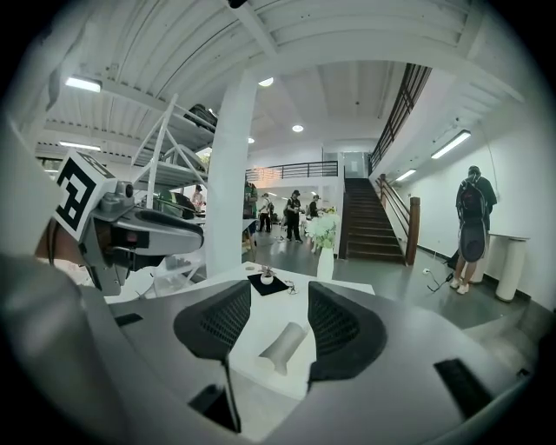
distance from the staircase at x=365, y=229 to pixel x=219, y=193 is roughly 3.15 m
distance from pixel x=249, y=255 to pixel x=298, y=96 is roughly 5.96 m
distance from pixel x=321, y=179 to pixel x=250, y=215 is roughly 4.94 m
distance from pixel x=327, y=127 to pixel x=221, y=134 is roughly 6.47 m
